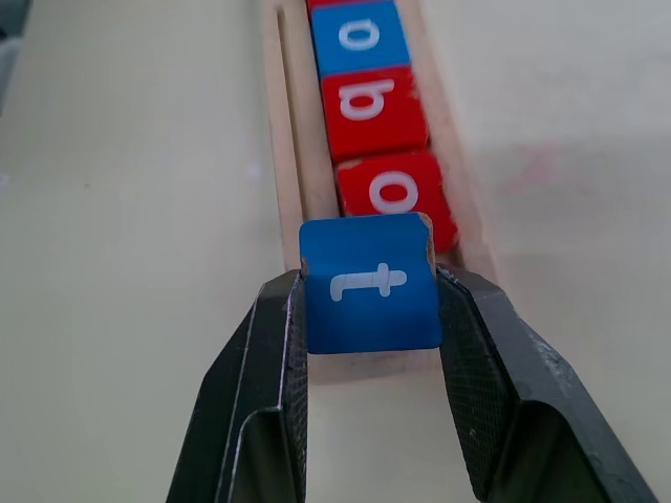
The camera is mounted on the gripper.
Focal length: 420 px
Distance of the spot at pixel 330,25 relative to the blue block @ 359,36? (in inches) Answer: 0.4 inches
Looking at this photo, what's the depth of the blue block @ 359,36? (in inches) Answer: 5.6 inches
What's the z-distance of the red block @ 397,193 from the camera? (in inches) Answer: 4.7 inches
